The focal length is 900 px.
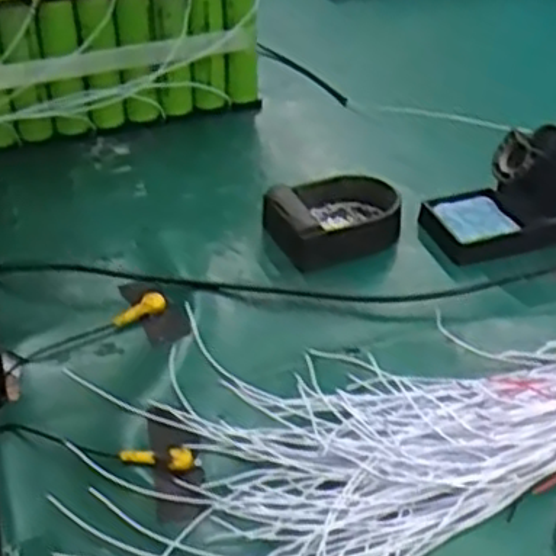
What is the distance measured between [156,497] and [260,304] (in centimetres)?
19.5

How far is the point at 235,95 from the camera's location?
35.52 inches

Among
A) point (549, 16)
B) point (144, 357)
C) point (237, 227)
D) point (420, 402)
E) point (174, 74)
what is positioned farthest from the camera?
point (549, 16)

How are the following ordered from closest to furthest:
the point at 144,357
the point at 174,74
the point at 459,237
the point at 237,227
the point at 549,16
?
1. the point at 144,357
2. the point at 459,237
3. the point at 237,227
4. the point at 174,74
5. the point at 549,16

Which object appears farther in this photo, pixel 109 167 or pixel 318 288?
pixel 109 167

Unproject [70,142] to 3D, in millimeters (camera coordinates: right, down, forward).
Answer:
(-199, -129, 869)

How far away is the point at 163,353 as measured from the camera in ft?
2.025

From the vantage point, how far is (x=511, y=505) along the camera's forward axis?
1.655 ft

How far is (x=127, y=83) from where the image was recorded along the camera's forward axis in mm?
855

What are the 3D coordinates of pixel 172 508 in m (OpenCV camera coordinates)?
(-0.059, 0.129, 0.500)

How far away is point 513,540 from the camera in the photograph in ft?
1.600

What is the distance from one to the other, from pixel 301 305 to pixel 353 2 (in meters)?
0.597

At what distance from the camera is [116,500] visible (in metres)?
0.506

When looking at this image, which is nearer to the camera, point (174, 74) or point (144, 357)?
point (144, 357)

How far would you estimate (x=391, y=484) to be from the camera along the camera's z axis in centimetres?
50.5

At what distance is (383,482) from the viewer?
1.655 ft

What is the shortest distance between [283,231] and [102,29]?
0.924 ft

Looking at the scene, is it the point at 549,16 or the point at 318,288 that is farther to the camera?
the point at 549,16

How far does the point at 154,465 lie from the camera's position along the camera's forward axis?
522 millimetres

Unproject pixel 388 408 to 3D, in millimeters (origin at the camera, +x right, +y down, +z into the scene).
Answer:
(67, 79, 544)

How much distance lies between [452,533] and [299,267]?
0.854 feet

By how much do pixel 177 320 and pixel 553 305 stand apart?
0.884 feet

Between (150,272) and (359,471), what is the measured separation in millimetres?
267
